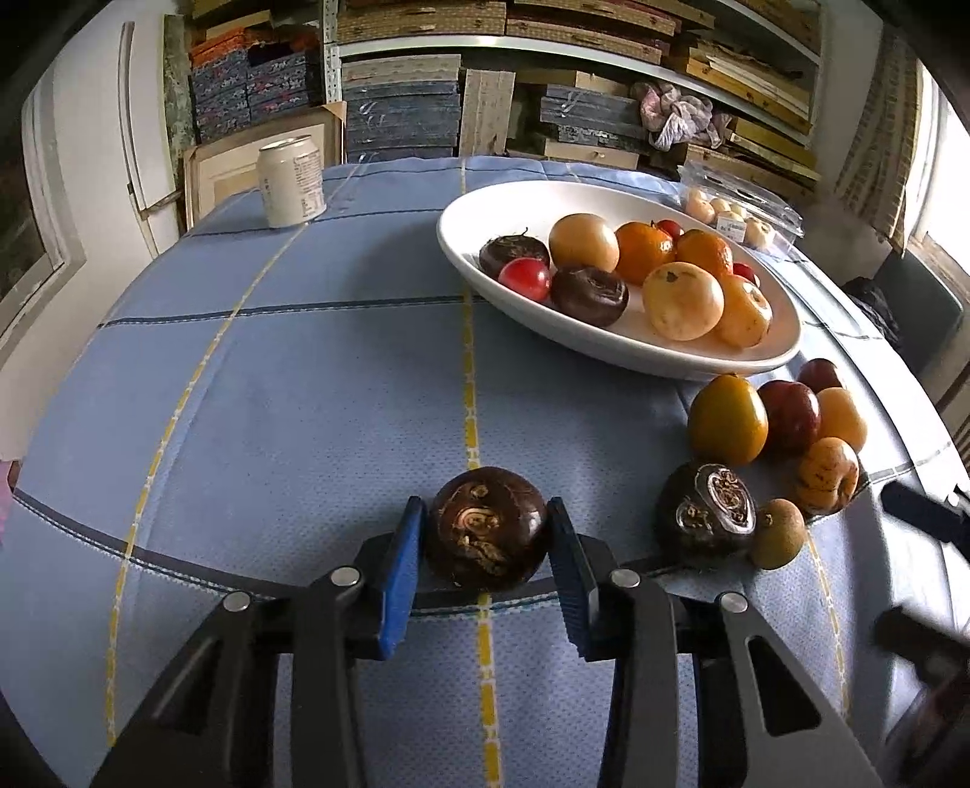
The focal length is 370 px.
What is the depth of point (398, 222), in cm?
29.4
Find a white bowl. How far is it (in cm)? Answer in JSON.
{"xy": [606, 348], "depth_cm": 14.7}
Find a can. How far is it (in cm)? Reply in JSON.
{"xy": [291, 181], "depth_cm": 26.0}
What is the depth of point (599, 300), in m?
0.177
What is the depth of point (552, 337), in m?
0.164
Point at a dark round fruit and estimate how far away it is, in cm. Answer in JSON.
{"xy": [485, 529], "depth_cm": 10.5}
